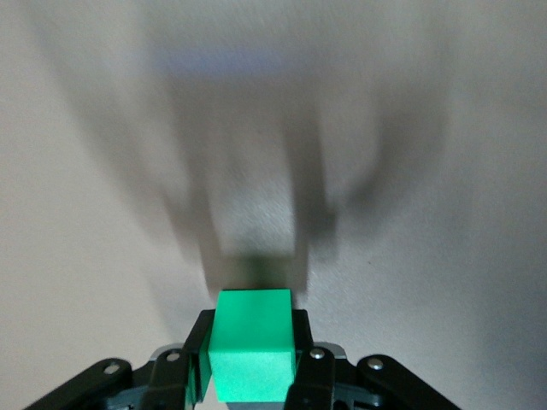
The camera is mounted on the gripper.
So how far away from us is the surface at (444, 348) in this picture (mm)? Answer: ~185 mm
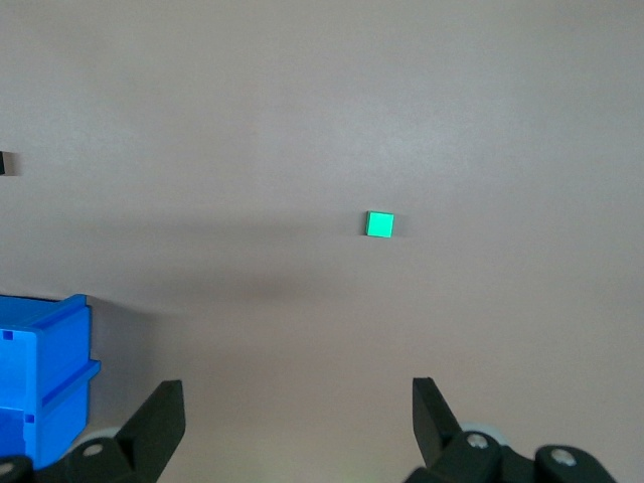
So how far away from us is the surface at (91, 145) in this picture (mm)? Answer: ~608 mm
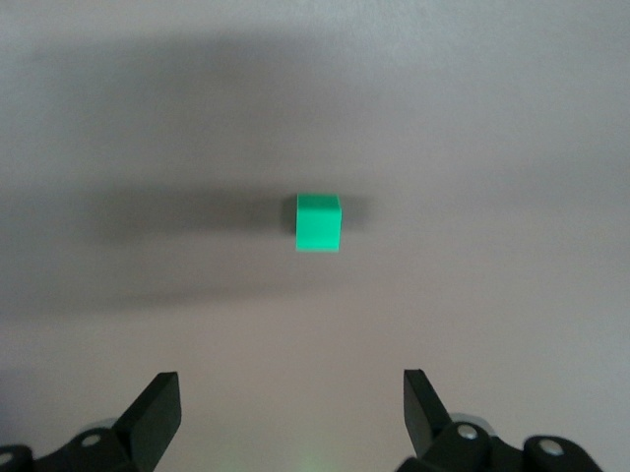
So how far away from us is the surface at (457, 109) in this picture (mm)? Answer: ~297 mm
